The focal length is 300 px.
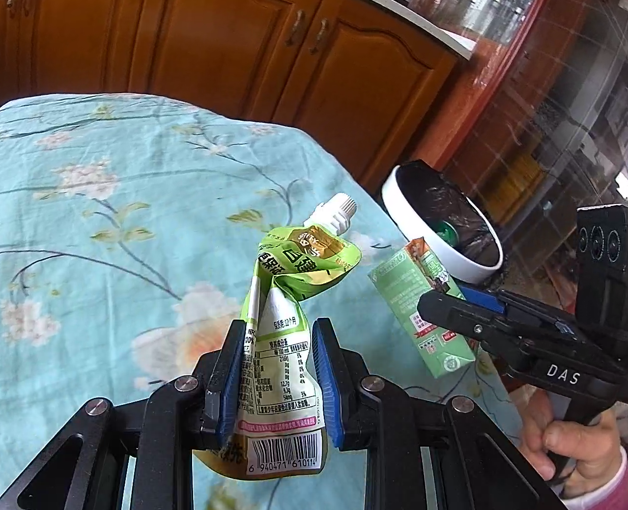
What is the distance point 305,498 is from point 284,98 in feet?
3.004

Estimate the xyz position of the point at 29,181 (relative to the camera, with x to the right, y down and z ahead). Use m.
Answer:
(-0.253, -0.067, 0.177)

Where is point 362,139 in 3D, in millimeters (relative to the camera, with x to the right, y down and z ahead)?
(171, -384, 962)

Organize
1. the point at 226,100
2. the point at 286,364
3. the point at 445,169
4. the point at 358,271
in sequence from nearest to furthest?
the point at 286,364 → the point at 358,271 → the point at 226,100 → the point at 445,169

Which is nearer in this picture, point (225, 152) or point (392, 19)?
point (225, 152)

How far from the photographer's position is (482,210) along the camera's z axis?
1.247m

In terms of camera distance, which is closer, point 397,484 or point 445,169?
point 397,484

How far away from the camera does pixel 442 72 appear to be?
0.783 metres

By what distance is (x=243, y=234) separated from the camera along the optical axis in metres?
0.250

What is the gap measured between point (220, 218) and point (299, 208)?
0.087 meters

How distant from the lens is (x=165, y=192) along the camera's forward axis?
0.795 ft

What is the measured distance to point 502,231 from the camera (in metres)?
1.227

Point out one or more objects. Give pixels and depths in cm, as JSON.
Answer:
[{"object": "crumpled green pouch", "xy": [292, 321], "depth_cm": 11.7}, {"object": "flowered counter", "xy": [46, 222], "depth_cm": 16.8}]

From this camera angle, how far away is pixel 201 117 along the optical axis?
1.487 feet

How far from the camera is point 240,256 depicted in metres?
0.232

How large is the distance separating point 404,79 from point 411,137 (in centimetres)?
25.3

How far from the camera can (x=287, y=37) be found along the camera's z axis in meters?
0.669

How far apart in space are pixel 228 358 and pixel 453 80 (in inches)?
43.56
